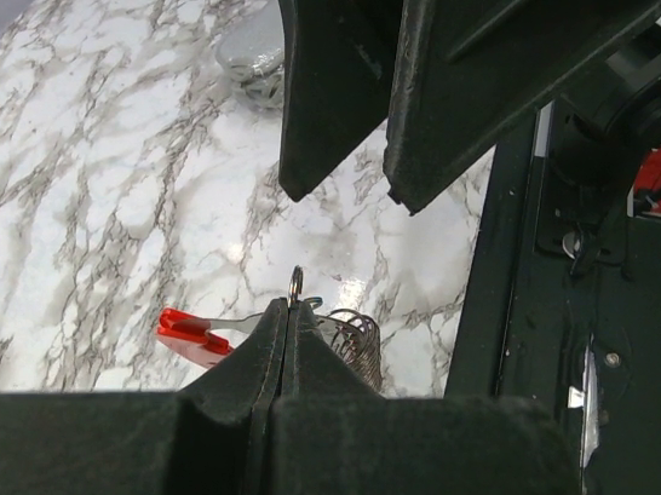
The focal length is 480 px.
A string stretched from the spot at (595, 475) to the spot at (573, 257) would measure 16.9 cm.
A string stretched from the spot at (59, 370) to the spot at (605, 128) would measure 47.4 cm.
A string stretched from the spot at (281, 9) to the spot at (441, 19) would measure 11.9 cm.
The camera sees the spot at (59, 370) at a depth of 39.6 cm.
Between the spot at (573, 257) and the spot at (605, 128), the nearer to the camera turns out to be the spot at (605, 128).
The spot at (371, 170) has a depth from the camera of 48.0 cm.
